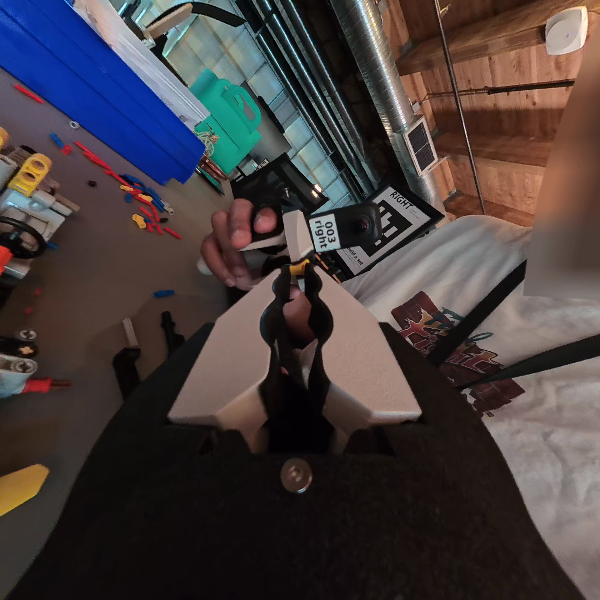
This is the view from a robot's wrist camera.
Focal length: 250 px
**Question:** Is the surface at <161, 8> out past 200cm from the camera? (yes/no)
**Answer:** Yes.

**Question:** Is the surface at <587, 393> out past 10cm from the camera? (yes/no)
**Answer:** Yes.

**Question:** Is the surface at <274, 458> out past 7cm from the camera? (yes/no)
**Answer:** No.

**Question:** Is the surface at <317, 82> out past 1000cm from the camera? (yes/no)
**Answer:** No.

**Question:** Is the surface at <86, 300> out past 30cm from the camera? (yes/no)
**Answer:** No.

